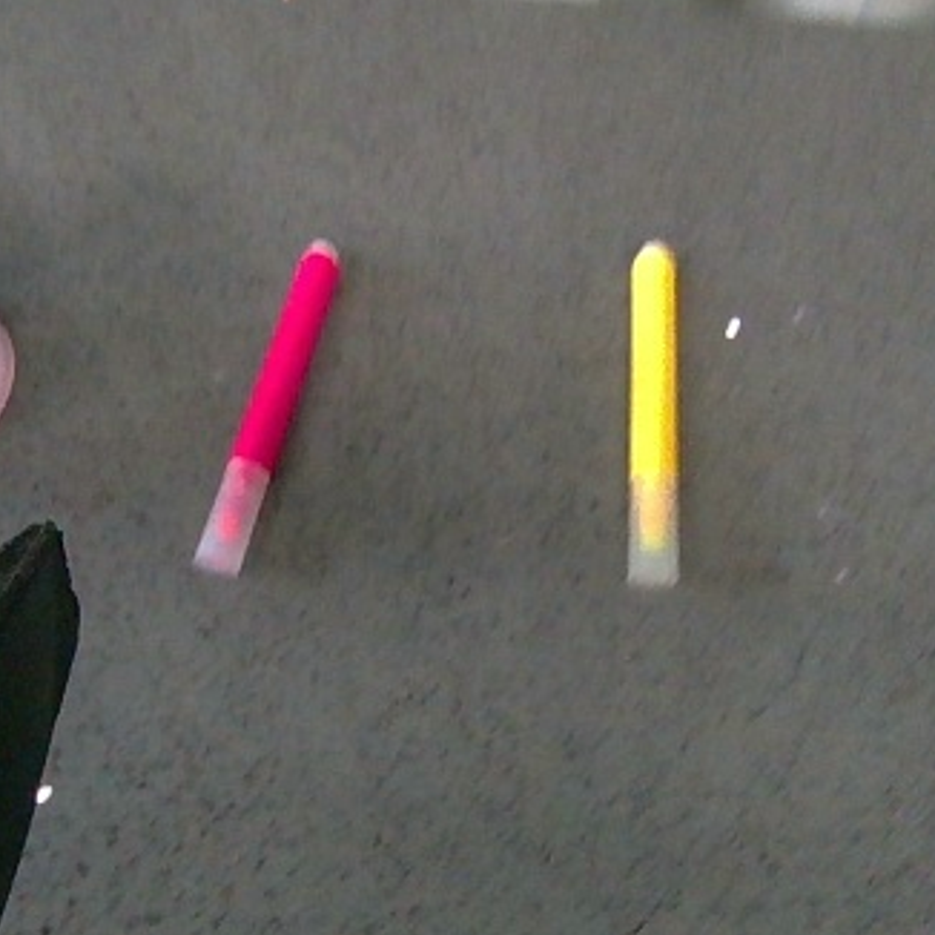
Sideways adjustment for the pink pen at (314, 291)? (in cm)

5.0 cm to the left

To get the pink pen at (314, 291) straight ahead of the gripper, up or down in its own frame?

Down

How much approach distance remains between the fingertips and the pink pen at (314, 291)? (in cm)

About 28.9 cm

